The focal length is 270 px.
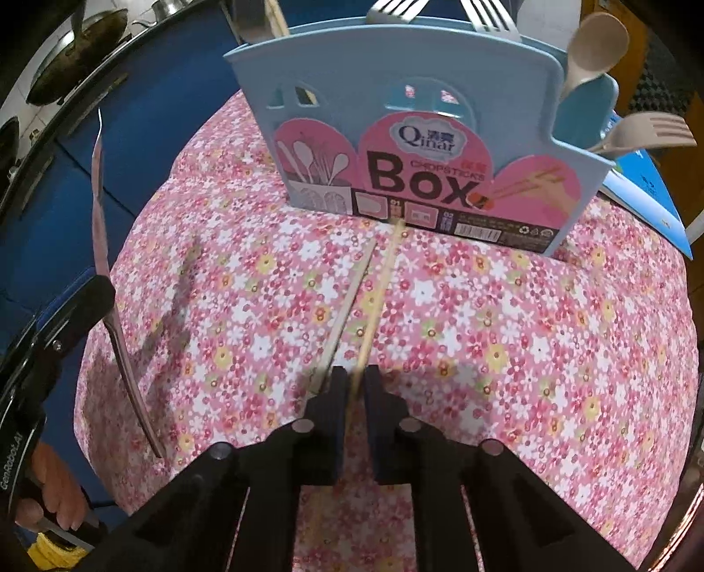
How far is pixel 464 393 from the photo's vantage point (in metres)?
0.115

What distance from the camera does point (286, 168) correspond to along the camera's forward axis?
0.464 ft

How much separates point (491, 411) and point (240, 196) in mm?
223

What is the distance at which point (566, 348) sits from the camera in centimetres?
11.0

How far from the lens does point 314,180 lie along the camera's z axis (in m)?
0.142

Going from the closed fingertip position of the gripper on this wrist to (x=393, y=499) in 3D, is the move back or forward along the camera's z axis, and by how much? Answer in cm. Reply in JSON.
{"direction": "back", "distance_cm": 2.5}

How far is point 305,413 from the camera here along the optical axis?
0.287 feet

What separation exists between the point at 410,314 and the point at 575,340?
0.321ft

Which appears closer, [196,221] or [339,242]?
[339,242]

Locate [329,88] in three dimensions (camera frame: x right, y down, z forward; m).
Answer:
(-0.010, -0.089, 0.084)

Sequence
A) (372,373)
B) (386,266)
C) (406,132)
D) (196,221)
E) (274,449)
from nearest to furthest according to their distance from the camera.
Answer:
(274,449) → (406,132) → (372,373) → (386,266) → (196,221)

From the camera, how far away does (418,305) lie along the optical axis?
13.3 cm

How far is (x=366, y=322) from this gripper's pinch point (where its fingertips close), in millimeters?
29

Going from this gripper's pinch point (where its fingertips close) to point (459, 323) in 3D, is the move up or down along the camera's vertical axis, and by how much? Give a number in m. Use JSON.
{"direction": "up", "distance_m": 0.028}

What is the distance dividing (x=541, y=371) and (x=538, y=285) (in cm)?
4.8

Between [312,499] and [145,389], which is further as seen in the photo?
[145,389]

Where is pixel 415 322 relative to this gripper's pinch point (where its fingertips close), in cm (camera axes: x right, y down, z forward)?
(3.0, -2.8, 0.2)

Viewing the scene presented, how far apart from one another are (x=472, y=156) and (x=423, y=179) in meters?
0.028

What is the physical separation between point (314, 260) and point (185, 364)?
10.6 cm

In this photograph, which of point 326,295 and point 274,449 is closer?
point 274,449

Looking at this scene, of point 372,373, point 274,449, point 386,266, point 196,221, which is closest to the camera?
point 274,449

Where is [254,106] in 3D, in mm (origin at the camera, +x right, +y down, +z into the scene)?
(-51, -104, 106)

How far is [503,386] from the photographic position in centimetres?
11.2

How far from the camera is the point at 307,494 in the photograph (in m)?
0.110

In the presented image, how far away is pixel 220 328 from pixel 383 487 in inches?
4.94

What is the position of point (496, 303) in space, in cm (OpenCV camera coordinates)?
(7.4, -0.1, 12.6)

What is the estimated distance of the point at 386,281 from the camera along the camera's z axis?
14.0 centimetres
